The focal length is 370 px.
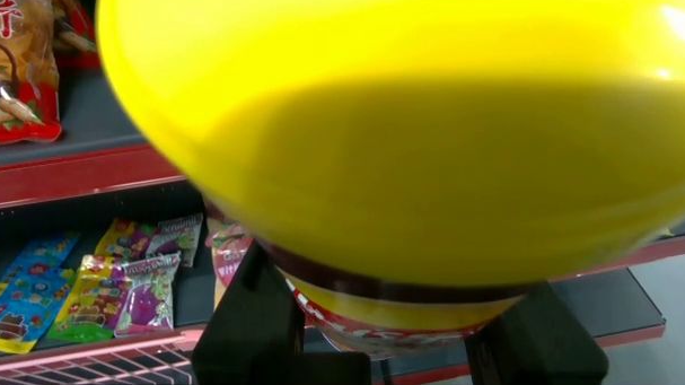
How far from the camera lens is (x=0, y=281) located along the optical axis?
739mm

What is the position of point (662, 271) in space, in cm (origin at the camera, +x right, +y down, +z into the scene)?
(103.8, 25.5, 114.1)

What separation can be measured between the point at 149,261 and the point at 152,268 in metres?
0.019

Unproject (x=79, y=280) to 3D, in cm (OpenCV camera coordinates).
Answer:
(-51.4, 17.3, 71.9)

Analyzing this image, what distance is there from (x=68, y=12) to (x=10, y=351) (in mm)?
615

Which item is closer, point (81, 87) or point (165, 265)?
point (81, 87)

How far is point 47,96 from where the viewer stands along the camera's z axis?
0.377 meters

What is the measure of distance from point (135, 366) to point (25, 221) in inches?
15.67

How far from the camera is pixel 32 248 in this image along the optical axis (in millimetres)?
788

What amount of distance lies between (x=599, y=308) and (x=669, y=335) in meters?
0.261

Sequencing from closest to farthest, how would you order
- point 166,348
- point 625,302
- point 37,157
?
point 37,157 → point 166,348 → point 625,302

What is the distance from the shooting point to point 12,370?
2.121 ft

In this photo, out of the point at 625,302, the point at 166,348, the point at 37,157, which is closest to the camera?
the point at 37,157

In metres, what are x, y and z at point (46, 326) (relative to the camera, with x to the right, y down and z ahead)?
(-0.548, 0.249, 0.681)

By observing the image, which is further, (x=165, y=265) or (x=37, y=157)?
(x=165, y=265)

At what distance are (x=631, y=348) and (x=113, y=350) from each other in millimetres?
1281

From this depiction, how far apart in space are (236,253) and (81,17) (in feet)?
1.391

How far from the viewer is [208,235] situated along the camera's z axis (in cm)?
76.3

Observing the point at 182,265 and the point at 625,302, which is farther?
the point at 625,302

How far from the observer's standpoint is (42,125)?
35.7 centimetres

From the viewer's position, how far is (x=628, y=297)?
39.18 inches

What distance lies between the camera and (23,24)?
37.5 centimetres

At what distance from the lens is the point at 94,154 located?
1.136 feet
